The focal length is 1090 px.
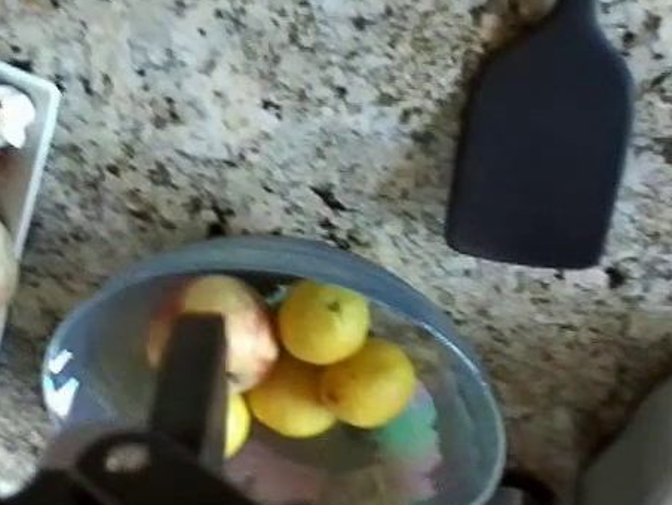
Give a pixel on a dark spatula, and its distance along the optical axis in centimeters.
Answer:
(548, 132), 60.0 centimeters

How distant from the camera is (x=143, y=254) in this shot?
74.9 centimetres

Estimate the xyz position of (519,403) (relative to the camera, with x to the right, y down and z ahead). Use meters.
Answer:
(0.133, 0.109, 0.785)

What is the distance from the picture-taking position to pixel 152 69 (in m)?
0.64

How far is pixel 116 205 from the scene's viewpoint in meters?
0.72

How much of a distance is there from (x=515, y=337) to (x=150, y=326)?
0.25m

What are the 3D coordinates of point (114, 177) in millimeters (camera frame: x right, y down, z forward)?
(-143, -49, 703)

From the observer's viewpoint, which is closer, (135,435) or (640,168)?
(135,435)

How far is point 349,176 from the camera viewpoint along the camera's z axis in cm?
66.5

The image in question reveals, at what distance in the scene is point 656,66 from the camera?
57.9 cm

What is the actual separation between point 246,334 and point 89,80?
0.605 feet

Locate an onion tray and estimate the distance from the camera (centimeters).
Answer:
(40, 132), 65.2 centimeters

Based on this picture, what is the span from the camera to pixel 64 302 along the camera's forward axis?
30.72 inches

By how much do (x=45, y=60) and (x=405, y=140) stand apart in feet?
0.72

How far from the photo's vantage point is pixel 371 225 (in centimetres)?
69.2

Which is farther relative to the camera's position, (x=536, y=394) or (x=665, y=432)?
(x=536, y=394)

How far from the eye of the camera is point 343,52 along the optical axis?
0.61 meters

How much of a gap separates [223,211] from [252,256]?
102 millimetres

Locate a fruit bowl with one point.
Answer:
(466,370)
